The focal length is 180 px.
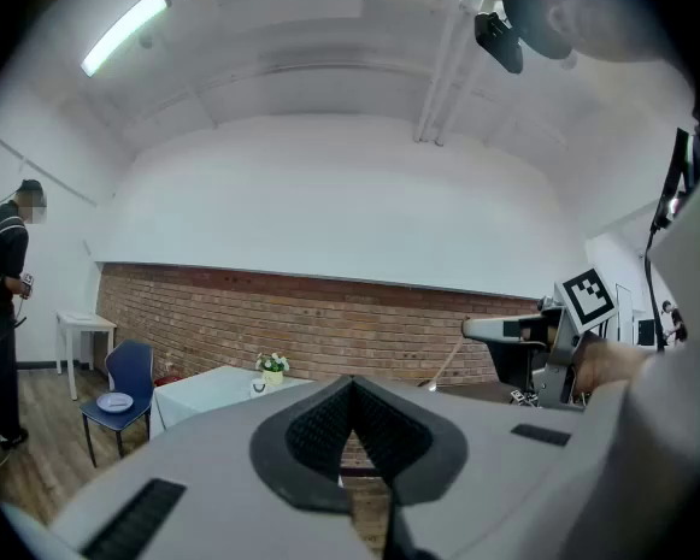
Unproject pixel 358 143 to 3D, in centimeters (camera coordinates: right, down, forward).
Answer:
(7.3, -113.4, 132.1)

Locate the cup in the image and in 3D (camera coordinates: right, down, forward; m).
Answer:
(257, 385), at (-0.403, 0.459, 0.664)

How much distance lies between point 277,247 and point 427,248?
970 millimetres

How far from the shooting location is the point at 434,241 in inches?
45.68

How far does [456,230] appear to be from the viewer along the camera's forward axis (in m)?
1.19

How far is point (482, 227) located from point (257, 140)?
2.05m

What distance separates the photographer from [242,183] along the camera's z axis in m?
1.21

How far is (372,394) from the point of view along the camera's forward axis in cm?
8.3

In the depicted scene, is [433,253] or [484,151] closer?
[433,253]

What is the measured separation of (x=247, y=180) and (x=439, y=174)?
4.997ft

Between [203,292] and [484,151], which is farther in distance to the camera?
[484,151]

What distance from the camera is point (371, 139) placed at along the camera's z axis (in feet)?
4.40

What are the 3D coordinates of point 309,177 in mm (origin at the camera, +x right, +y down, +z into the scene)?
(-297, -756, 1227)

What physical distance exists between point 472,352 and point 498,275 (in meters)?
0.60

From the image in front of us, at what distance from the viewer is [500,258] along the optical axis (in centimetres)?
116.8

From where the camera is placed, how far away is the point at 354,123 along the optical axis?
4.541 feet

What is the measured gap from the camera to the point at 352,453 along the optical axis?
0.90 m

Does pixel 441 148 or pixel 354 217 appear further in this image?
pixel 441 148
